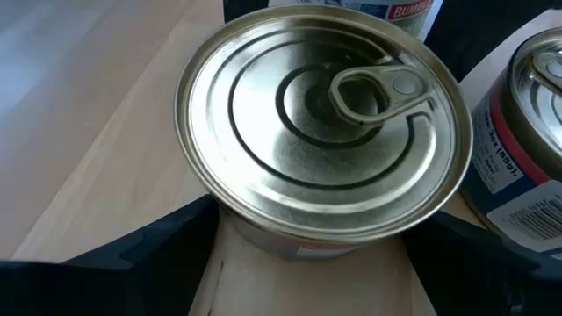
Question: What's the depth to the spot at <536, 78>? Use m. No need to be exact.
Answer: 0.09 m

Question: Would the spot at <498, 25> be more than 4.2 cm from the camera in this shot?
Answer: yes

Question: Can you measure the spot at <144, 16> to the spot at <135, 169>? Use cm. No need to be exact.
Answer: 11 cm

